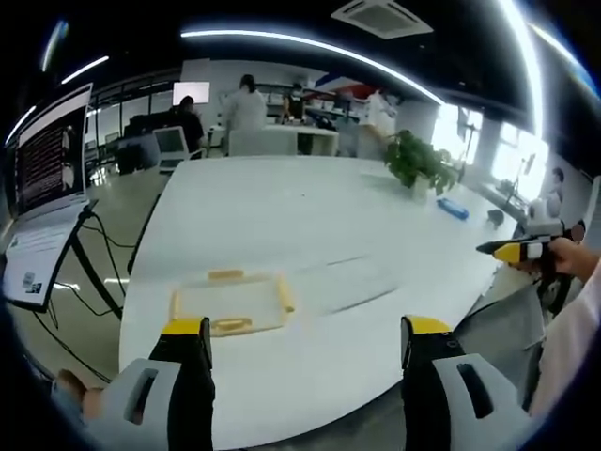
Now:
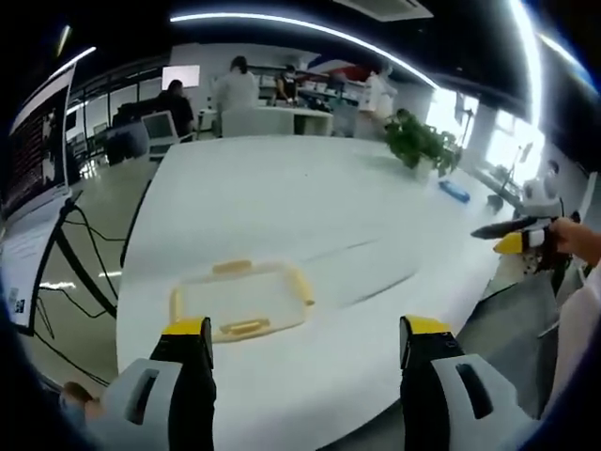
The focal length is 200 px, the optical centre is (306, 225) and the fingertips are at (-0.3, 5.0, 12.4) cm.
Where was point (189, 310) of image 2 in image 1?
[184, 308]
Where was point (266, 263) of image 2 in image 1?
[256, 274]
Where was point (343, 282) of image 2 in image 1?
[324, 293]
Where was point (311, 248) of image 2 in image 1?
[298, 262]
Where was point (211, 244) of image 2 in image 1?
[210, 255]
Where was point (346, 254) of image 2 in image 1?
[334, 268]
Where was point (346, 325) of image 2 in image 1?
[323, 331]
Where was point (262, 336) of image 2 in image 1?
[244, 335]
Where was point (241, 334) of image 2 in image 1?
[227, 331]
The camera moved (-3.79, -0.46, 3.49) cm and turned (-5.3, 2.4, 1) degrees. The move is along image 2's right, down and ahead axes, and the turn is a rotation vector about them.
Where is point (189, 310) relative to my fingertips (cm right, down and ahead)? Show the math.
In image 1: (184, 308)
Lens distortion: too large to triangulate
Estimated depth ≈ 22.4 cm
Right of the camera ≈ -16.2 cm
Down from the camera ≈ 11.8 cm
Offset = (right, down, depth) - fingertips = (-16.2, 11.8, 22.4) - (-0.3, 5.0, 12.4) = (-15.9, 6.8, 10.0) cm
Between the fingers? no
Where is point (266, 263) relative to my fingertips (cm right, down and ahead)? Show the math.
In image 1: (256, 274)
Lens distortion: too large to triangulate
Estimated depth ≈ 32.0 cm
Right of the camera ≈ -6.7 cm
Down from the camera ≈ 6.3 cm
Offset = (right, down, depth) - fingertips = (-6.7, 6.3, 32.0) - (-0.3, 5.0, 12.4) = (-6.4, 1.3, 19.6) cm
Between the fingers? no
